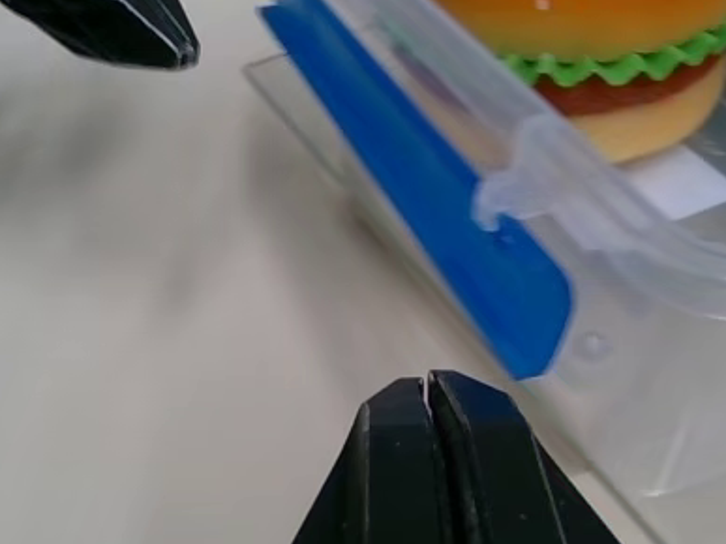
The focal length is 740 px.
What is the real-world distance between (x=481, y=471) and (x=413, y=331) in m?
0.148

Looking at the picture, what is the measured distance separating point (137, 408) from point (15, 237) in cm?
9.8

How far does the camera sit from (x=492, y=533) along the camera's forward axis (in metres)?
0.061

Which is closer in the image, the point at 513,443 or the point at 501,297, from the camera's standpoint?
the point at 513,443

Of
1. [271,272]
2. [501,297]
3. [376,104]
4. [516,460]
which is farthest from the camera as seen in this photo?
[271,272]

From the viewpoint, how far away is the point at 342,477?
0.237ft

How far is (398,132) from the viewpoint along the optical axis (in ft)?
0.549

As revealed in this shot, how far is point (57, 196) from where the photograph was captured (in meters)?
0.279

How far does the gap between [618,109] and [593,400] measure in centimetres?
8.6

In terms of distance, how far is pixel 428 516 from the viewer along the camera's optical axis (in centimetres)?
6.4

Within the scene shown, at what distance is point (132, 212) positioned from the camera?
269 mm

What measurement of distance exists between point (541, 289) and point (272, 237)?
0.443 ft

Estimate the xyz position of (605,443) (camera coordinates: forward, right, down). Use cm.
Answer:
(15.9, 5.3, 3.8)

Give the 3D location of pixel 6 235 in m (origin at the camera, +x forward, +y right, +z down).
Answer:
(0.266, -0.125, -0.012)

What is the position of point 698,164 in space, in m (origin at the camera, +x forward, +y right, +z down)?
(0.235, 0.107, -0.034)

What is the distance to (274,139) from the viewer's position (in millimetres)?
292

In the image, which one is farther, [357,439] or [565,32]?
[565,32]

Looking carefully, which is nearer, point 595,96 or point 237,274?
point 595,96

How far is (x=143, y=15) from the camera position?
0.574 ft

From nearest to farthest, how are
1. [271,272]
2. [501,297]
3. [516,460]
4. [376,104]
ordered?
1. [516,460]
2. [501,297]
3. [376,104]
4. [271,272]

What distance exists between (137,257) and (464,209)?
0.139 meters

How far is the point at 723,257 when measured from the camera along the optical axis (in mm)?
99
